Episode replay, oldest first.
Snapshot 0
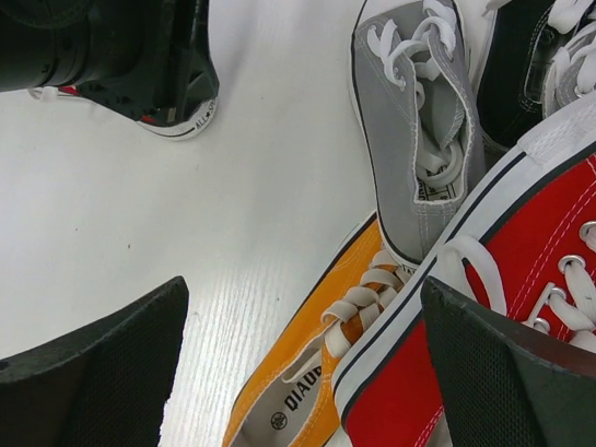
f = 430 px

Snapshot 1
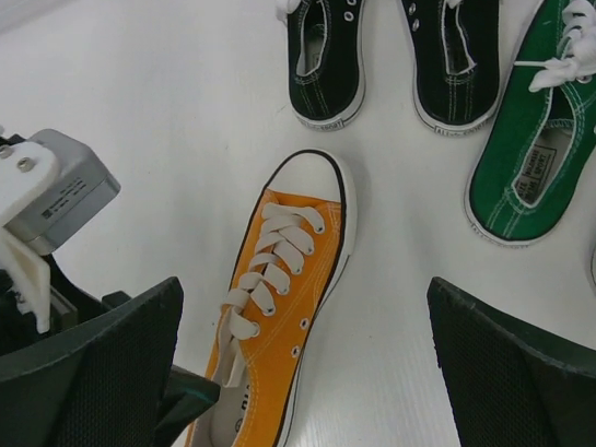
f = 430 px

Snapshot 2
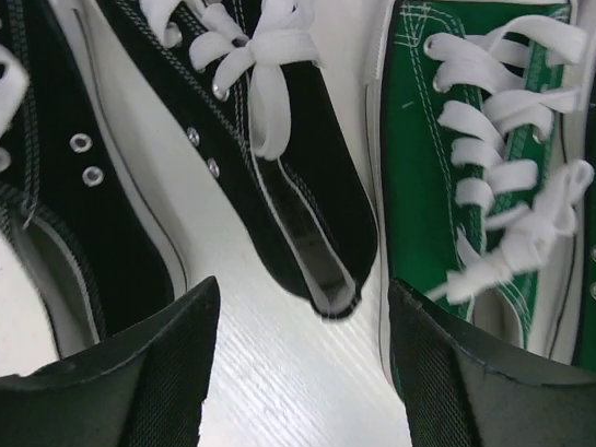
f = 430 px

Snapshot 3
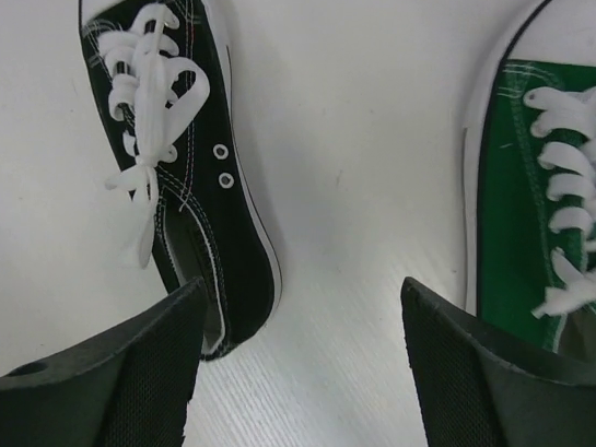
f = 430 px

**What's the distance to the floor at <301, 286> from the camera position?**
It's roughly 26.6 cm from the lens.

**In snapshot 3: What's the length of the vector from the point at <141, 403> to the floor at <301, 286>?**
18.0 cm

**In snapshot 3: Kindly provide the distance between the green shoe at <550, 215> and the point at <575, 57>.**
Looks like 8.4 cm.

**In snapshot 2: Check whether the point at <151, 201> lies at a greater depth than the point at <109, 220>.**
Yes.

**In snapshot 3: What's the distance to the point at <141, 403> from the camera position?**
It's about 8.9 cm away.

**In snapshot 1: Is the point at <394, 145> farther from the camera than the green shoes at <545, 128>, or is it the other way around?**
The more distant is the point at <394, 145>.

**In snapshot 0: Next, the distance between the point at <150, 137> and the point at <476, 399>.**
Close to 35.0 cm.

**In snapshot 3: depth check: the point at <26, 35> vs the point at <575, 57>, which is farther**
The point at <26, 35> sits farther back.

